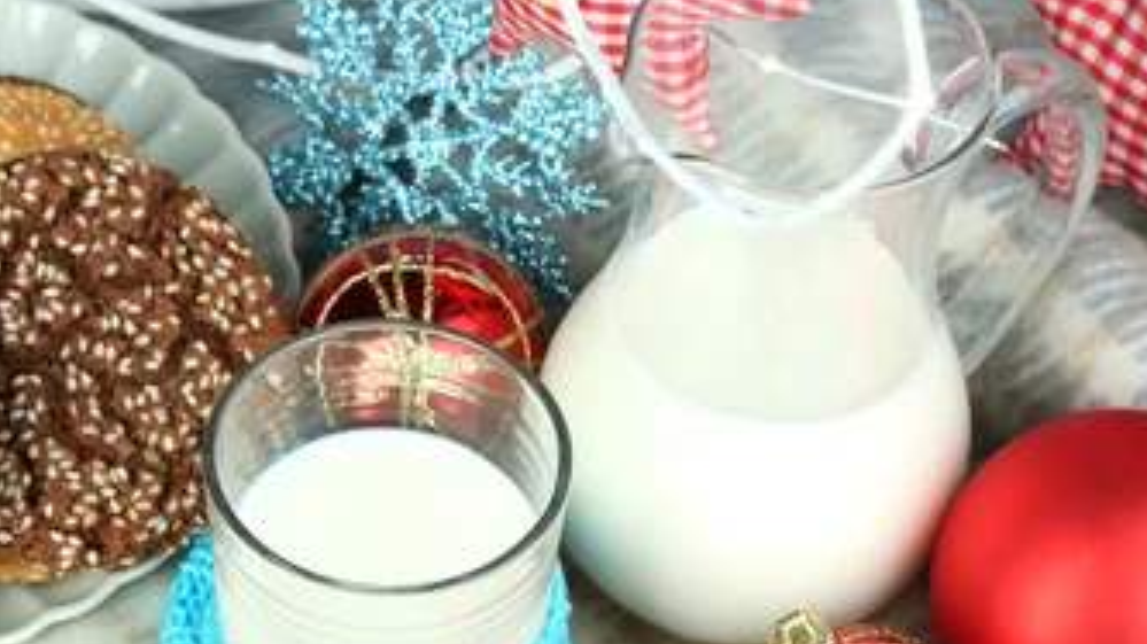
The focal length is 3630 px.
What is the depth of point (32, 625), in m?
0.80
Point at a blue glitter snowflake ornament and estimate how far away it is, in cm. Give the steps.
Position in the image: (432, 122)
Edge pixels: (301, 36), (587, 211)
Span in pixels = √((587 - 301)² + (211 - 36)²) = 335 px
Physical span ≈ 7.9 cm
Depth = focal length × physical span / span in pixels = 3630 × 7.9 / 335 = 85.6 cm
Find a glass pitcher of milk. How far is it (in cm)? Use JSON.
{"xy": [821, 311], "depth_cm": 76.4}
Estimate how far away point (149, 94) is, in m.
0.90
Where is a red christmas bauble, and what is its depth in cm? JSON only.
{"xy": [1121, 594], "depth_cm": 75.4}
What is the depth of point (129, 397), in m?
0.80
